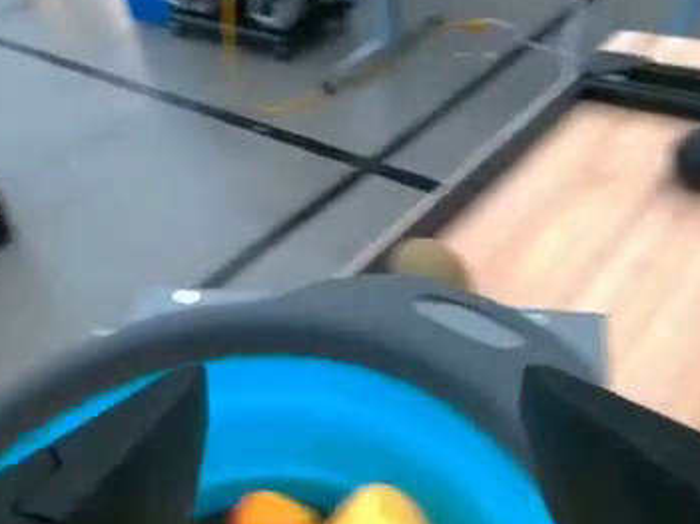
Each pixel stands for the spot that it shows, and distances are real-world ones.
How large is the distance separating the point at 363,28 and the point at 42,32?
2.064 meters

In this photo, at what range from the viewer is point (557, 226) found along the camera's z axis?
1.912ft

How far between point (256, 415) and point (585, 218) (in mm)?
454

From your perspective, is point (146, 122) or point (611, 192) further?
point (146, 122)

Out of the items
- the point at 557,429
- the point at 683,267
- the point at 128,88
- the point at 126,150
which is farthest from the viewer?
the point at 128,88

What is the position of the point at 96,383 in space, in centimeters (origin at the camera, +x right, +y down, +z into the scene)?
(-8.2, 3.9, 20.2)

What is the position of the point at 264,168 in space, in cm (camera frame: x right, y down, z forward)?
(-32.3, -34.7, 240.3)

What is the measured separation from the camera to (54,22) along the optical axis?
3.991 meters

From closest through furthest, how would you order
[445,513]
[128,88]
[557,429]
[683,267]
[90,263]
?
[557,429] → [445,513] → [683,267] → [90,263] → [128,88]

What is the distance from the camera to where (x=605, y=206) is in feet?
1.957

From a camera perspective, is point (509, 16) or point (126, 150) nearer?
point (126, 150)

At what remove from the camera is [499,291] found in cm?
52.8

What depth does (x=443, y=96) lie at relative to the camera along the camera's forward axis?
264.5cm

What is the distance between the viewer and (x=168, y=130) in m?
2.725

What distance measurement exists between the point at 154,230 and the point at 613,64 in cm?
172.9

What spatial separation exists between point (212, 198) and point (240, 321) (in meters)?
2.158

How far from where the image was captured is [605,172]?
2.080ft

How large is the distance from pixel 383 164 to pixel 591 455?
2.256m

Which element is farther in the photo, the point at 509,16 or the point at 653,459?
the point at 509,16

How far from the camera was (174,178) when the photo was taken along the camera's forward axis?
2.433 m

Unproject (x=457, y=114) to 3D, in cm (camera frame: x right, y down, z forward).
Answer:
(40.5, -56.2, 252.1)

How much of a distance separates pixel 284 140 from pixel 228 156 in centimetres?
22.7

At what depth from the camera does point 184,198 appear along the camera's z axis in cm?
231.7
